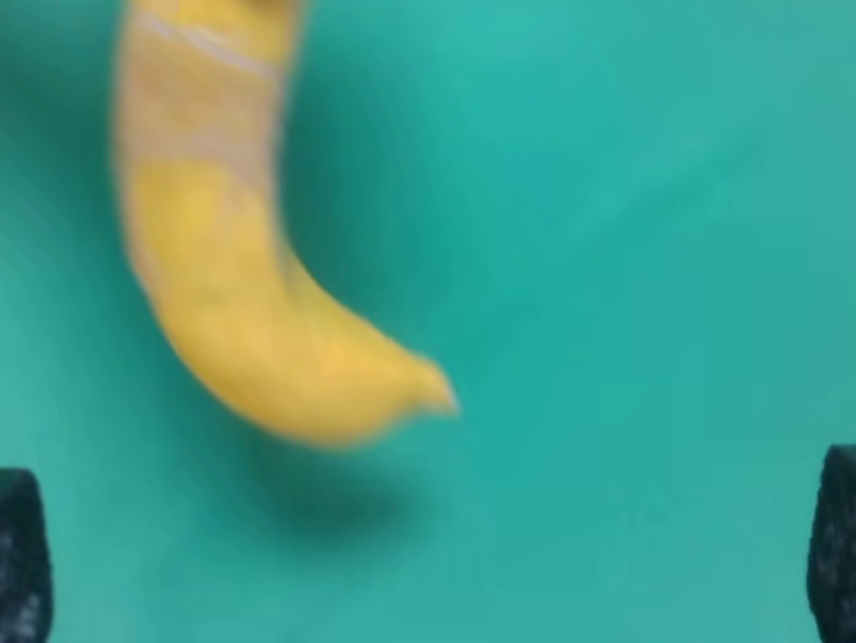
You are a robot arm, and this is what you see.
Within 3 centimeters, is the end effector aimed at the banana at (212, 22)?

Nope

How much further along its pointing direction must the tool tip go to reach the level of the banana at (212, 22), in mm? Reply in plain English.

The fingertips would draw even with the banana at (212, 22) after a forward move of 87 millimeters.

